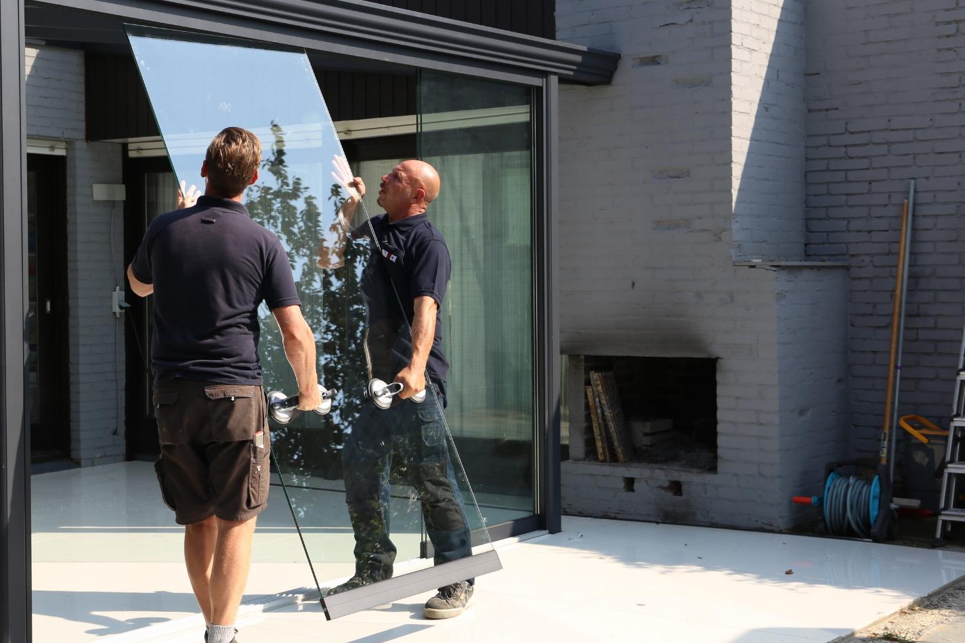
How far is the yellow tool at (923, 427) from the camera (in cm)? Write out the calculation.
Edge pixels: (905, 415), (944, 436)
Actual size parallel to the image plane ≈ 22.4 cm
Apparent size = sqrt((944 - 905)^2 + (436 - 415)^2) = 44 px
Focal length ≈ 1290 px
Depth = focal length * actual size / apparent size = 1290 * 22.4 / 44 = 656.7 cm
